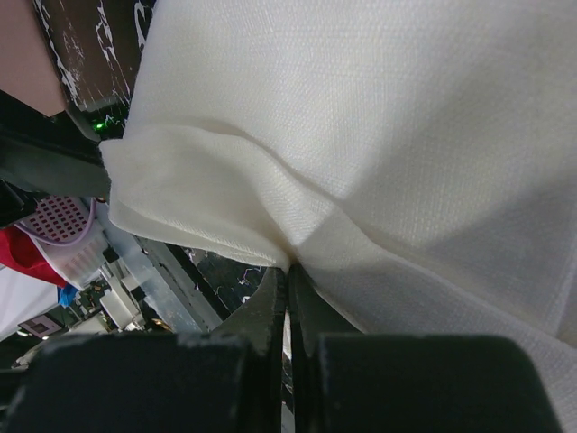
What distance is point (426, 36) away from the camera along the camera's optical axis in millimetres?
61

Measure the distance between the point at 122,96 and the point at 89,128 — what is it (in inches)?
5.52

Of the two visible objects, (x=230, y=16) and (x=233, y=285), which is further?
(x=233, y=285)

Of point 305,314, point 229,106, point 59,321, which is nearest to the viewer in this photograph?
point 305,314

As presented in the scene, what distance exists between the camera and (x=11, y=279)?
2.724 m

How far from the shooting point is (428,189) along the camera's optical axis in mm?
75

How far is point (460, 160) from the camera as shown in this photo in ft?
0.222

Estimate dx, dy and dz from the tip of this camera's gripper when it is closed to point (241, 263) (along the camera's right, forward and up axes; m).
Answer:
(-0.028, 0.060, -0.006)

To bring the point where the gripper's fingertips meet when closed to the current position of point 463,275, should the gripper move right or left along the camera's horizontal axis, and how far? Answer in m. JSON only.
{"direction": "right", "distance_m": 0.040}

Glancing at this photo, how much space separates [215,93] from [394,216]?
0.222ft

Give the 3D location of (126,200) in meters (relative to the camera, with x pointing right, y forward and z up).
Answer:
(-0.058, 0.123, 0.007)

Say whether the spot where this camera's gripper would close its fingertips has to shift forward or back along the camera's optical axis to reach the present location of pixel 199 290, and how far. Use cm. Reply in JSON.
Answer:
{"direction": "forward", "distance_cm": 18.6}

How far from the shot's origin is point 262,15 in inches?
3.42

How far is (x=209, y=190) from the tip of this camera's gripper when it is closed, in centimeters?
4.8

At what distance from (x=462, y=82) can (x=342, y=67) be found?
2.7 centimetres

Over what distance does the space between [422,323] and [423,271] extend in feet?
0.051

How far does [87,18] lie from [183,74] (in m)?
0.119

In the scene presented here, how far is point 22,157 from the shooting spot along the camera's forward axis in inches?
5.00

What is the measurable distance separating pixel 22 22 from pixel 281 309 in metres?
0.290

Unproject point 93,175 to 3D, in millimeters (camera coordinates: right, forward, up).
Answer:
(-79, 139, 18)

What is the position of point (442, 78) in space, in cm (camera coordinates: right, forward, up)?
(2.7, 6.3, 2.5)

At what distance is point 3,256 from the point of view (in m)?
0.612

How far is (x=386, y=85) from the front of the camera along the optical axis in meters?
0.071

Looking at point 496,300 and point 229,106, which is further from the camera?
point 229,106

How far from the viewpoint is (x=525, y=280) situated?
0.068 meters

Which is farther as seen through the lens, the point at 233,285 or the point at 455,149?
the point at 233,285

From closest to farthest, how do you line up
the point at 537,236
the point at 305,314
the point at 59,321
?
the point at 537,236 → the point at 305,314 → the point at 59,321
